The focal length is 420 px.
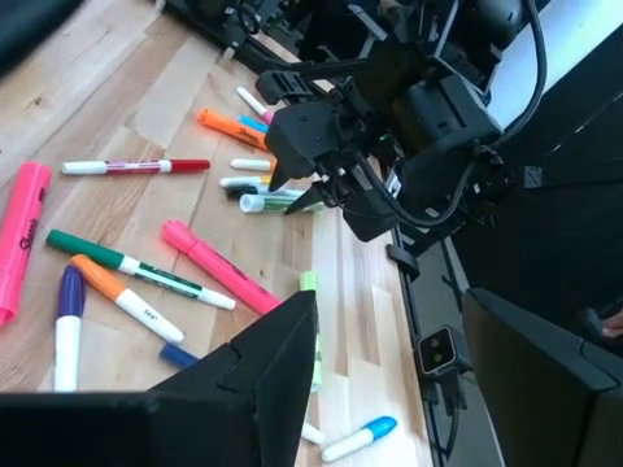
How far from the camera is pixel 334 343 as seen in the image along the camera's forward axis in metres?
0.400

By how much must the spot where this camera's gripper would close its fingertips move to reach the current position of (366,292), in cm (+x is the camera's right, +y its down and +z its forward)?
(4.3, 4.9, 37.8)

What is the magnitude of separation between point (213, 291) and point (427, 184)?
192 mm

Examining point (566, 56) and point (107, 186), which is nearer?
point (107, 186)

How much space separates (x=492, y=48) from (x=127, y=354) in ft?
1.098

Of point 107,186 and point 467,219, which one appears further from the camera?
point 467,219

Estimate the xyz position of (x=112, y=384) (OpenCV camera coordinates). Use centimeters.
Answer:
(-11.9, 9.1, 26.5)

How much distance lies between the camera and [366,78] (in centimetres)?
33.4

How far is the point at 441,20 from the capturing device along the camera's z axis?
0.276 metres

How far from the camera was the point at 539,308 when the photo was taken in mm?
2144

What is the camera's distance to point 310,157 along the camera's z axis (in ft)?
1.050

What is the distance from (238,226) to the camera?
1.394 feet

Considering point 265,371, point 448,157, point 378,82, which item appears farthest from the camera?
point 378,82

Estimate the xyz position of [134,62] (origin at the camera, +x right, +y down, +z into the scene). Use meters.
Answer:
(-0.195, -0.190, 0.490)

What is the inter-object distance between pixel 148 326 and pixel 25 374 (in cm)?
7.1

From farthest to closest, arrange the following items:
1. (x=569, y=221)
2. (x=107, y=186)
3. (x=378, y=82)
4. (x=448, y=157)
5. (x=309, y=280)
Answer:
(x=569, y=221) > (x=309, y=280) > (x=107, y=186) > (x=378, y=82) > (x=448, y=157)

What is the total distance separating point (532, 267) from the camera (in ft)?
7.437

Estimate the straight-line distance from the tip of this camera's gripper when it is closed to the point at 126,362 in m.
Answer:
0.228

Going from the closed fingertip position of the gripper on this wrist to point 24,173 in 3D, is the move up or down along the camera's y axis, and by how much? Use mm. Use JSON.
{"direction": "up", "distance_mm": 61}

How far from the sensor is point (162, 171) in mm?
405

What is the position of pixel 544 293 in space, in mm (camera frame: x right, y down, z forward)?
(1264, 328, 2149)

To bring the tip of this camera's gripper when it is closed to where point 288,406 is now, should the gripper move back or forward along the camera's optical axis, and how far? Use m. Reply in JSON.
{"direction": "back", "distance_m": 0.029}

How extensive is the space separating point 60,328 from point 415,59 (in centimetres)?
29.3

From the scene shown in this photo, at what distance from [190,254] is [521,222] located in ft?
8.202

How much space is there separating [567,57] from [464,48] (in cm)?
302.1

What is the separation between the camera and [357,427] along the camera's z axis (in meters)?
0.354
